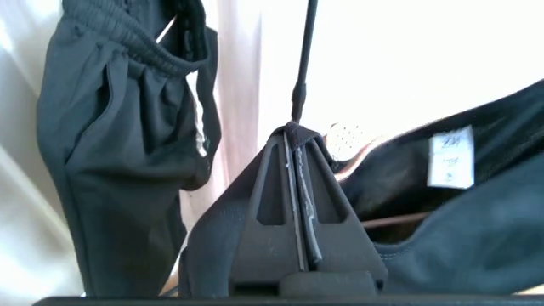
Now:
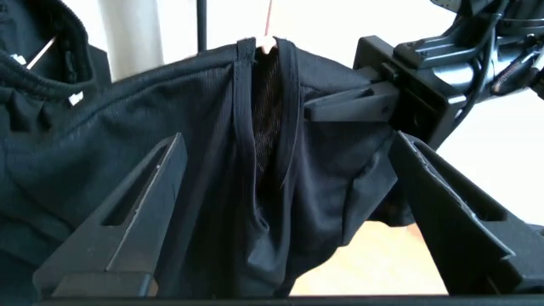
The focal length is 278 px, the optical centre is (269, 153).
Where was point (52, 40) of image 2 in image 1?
[173, 19]
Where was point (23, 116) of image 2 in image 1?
[149, 91]
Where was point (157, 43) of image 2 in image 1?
[259, 25]
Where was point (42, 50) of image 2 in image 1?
[165, 29]
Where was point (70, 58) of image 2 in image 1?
[189, 37]
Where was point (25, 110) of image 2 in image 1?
[151, 86]
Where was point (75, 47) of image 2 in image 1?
[193, 27]
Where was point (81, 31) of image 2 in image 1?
[200, 11]
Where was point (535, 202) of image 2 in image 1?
out of view
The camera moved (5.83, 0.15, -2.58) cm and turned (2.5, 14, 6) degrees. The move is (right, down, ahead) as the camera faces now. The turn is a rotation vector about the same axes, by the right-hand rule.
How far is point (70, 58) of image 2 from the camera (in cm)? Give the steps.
Match in image 1: (189, 37)
Lens distortion: small
With the camera's turn undone = (189, 37) rotated by (-2.5, -14, -6) degrees = (98, 52)
Shift in x = 98 - 70 = 28 px
Pixels from centre = 98 - 269 = -171 px
Depth = (focal length · move right - pixels from centre · move ahead) / shift = (278 · 5.83 - (-171) · (-2.58)) / 28 = (1620.74 - 441.18) / 28 = 1179.56 / 28 = 42.1 cm
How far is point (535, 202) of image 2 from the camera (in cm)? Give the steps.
Match in image 1: out of view, so can't triangulate
Depth ≈ 114.5 cm
